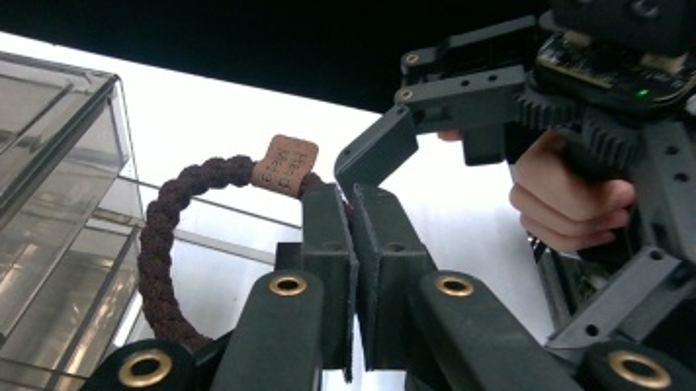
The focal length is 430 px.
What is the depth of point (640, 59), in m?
0.14
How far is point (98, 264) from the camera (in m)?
0.16
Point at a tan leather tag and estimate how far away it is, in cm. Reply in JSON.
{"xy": [288, 163], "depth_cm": 13.3}
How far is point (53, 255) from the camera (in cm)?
12.5
